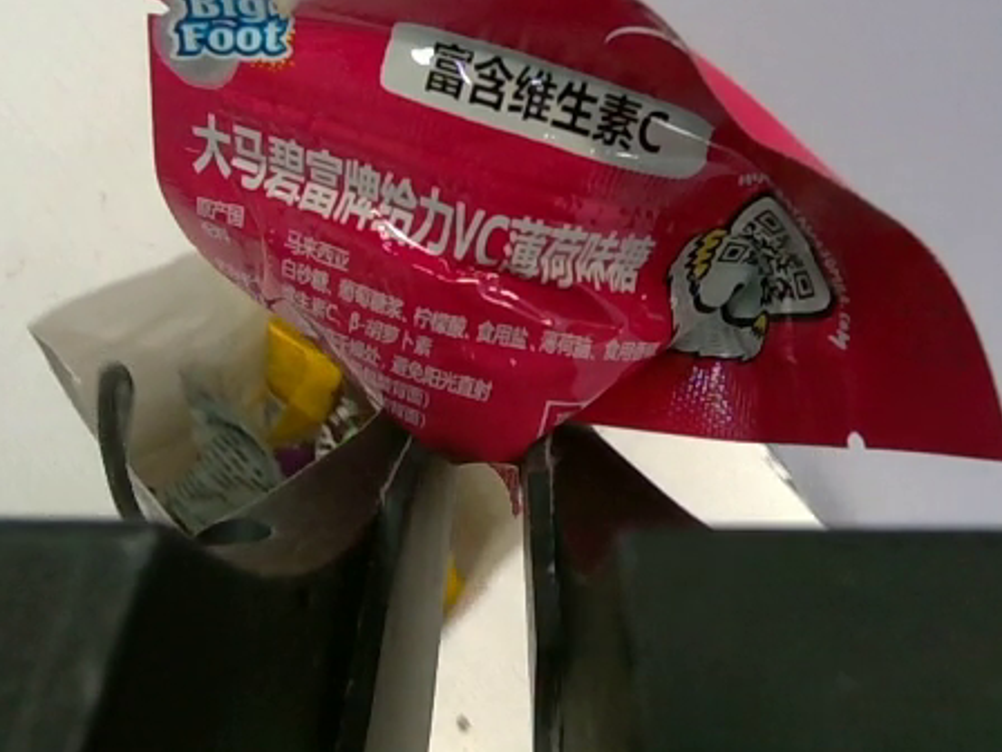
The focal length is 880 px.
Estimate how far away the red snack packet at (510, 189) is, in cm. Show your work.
Physical size ≈ 5.0 cm
Edges: (351, 376), (656, 19)
Size in pixels = √((656 - 351)² + (376 - 19)²) = 470 px
Distance = focal length · physical size / size in pixels = 880 · 5.0 / 470 = 9.4 cm
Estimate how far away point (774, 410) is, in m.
0.108
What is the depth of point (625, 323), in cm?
9.6
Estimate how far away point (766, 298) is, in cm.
10.1
